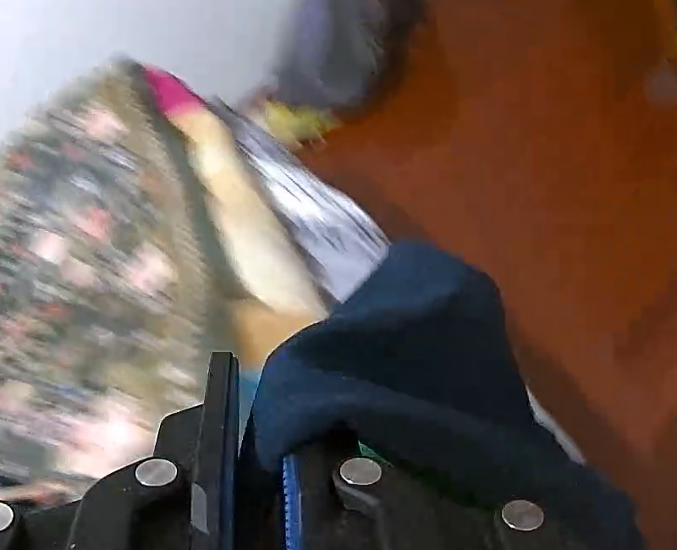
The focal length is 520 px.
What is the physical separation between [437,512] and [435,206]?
103.4 centimetres

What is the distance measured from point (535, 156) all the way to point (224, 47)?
97.3 cm

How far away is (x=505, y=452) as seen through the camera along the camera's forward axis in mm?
96

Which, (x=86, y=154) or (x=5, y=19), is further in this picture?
(x=5, y=19)

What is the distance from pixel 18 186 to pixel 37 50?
817 mm

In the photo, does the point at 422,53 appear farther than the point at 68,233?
Yes

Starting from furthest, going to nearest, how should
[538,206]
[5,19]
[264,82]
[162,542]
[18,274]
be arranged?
[264,82] > [5,19] > [538,206] > [18,274] > [162,542]

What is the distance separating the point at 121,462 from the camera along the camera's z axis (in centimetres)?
27.5

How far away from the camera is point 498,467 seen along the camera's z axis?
94 millimetres

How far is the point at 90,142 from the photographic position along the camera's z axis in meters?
0.65

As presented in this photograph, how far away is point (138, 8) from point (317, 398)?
1494 millimetres

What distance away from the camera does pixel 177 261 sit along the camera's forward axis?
0.52 meters

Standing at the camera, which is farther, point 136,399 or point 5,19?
point 5,19

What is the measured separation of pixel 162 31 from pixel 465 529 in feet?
5.07

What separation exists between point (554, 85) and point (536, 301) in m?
0.54

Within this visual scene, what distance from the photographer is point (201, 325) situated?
0.36m

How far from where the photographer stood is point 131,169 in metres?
0.64

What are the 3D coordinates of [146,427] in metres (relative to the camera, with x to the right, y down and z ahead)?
(-0.112, 0.094, 0.290)

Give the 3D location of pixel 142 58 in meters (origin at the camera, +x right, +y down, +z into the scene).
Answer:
(-0.551, -0.627, 1.342)

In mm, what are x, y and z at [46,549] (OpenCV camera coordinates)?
(-38, 39, 56)

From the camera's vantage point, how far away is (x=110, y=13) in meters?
1.22

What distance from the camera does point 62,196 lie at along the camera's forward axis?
0.64 m

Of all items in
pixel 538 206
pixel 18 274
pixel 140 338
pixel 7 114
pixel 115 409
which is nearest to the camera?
pixel 115 409
